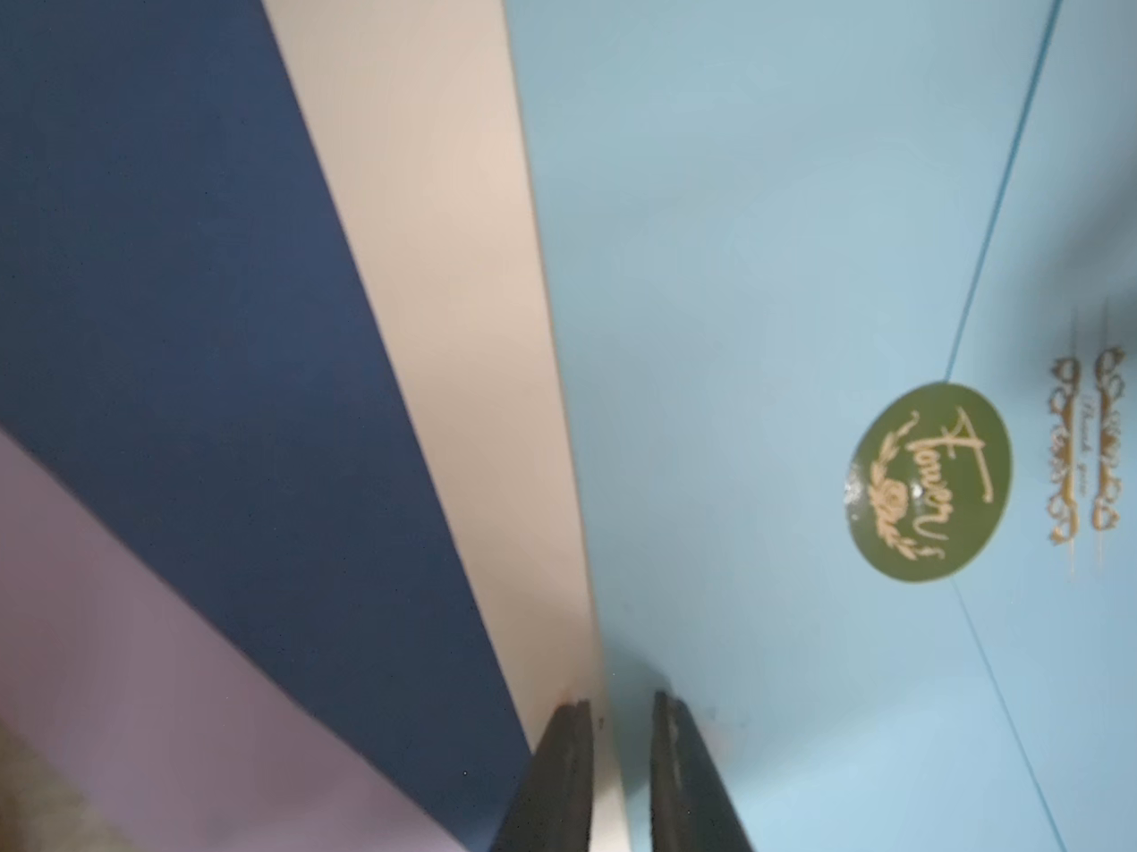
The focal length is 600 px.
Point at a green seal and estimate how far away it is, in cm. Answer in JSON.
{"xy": [931, 463], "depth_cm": 10.2}
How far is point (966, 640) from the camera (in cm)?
11.0
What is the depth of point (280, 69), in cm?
7.3
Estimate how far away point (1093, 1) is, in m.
0.091
